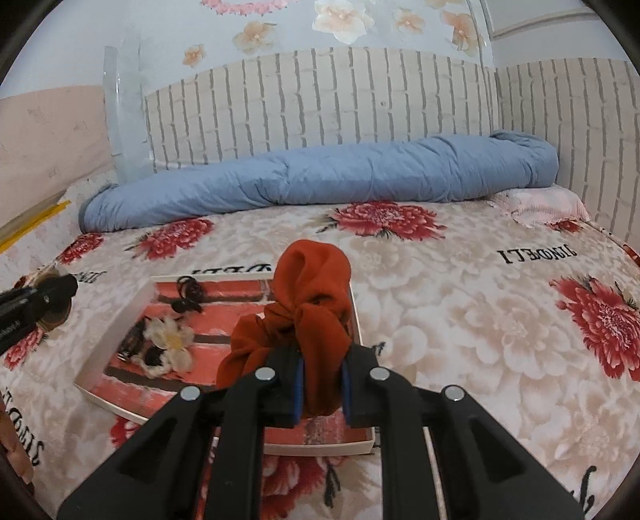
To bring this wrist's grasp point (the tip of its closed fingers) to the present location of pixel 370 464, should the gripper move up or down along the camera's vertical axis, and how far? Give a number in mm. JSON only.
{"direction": "down", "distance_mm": 126}

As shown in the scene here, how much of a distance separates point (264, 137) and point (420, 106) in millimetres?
743

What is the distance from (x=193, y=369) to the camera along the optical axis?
23.2 centimetres

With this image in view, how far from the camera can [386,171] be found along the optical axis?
0.66 meters

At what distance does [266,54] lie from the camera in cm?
79.4

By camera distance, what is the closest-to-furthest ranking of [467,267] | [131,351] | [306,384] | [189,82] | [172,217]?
[306,384]
[131,351]
[467,267]
[172,217]
[189,82]

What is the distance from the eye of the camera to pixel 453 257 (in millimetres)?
391

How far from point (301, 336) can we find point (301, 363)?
11mm

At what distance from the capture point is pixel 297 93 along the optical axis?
90.0 cm

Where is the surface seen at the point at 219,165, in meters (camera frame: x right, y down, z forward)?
(-0.363, -0.347, 0.781)

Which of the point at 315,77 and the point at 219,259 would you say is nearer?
the point at 219,259

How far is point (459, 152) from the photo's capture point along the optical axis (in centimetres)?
63.4

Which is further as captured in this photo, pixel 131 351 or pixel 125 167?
pixel 125 167

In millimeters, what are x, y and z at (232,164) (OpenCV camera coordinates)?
(-297, -330, 748)

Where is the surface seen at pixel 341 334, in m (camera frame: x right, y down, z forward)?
(0.008, 0.027, 0.091)

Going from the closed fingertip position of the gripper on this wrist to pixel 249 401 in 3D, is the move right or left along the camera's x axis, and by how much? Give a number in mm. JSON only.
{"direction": "left", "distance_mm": 22}

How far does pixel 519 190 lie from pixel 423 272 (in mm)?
570

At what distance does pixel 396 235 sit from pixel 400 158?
34.2 centimetres

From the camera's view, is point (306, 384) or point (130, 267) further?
point (130, 267)

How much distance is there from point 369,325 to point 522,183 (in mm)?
734

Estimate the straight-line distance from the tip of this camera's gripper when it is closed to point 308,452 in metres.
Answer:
0.11

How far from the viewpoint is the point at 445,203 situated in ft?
2.20

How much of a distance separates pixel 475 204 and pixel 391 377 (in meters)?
0.77

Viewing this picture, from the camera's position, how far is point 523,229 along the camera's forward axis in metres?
0.48

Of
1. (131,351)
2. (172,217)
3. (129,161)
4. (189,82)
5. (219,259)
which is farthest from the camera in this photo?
(129,161)

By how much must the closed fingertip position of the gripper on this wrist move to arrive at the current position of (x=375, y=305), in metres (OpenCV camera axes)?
(0.071, 0.021, 0.187)

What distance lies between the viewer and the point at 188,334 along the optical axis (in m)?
0.25
